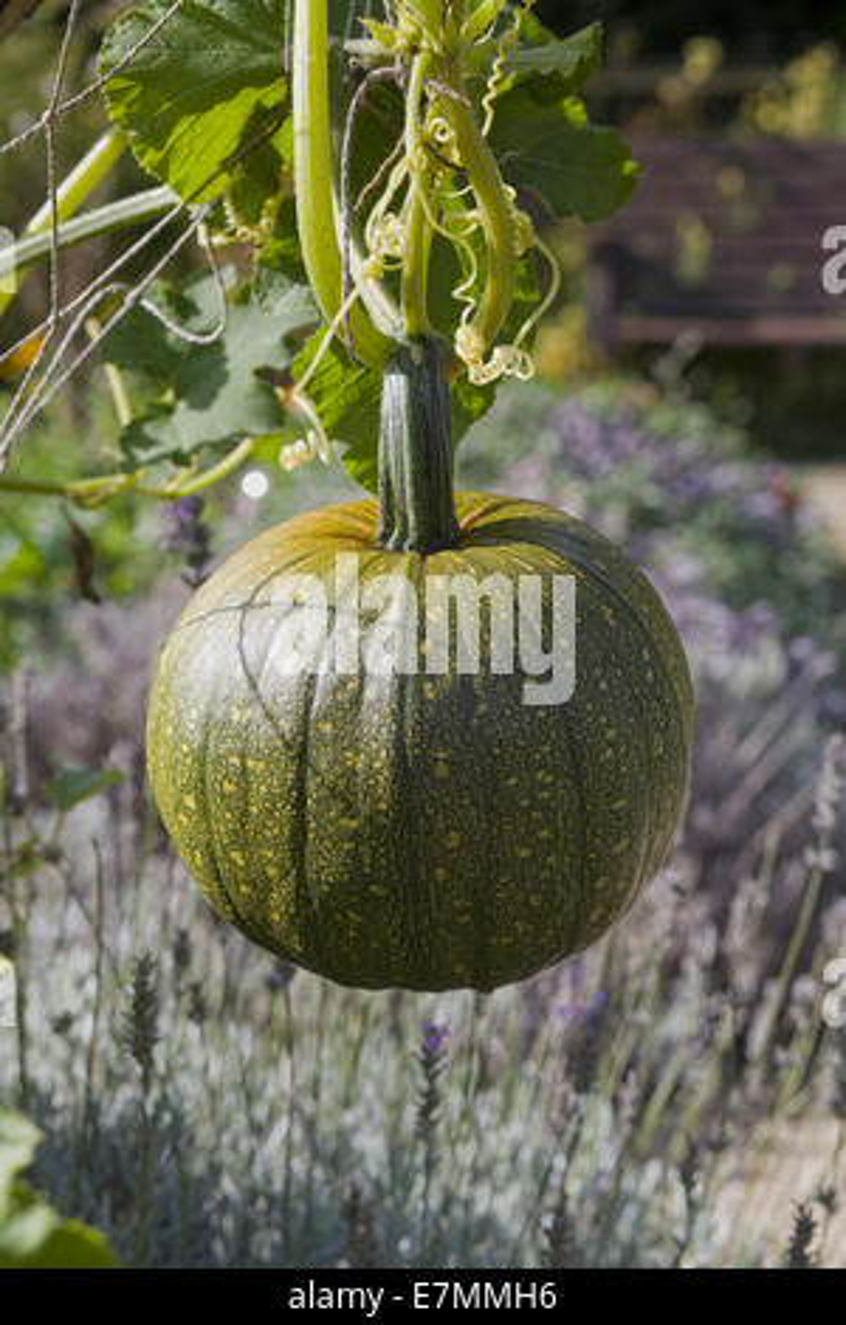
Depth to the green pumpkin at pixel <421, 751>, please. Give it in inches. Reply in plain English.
The distance from the camera to the green pumpkin at pixel <421, 751> is 33.6 in.
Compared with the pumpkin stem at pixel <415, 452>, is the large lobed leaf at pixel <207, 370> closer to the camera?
No.
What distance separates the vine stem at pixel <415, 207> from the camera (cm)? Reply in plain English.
The camera is separated from the vine stem at pixel <415, 207> by 83.4 cm.
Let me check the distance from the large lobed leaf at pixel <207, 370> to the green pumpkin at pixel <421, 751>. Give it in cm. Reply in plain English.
Measured point to point, the large lobed leaf at pixel <207, 370> and the green pumpkin at pixel <421, 751> are 37.8 cm apart.
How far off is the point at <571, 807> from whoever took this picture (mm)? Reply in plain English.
From where the picture was taken, the point at <571, 807> is about 882 mm away.
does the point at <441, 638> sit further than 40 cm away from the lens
Yes.
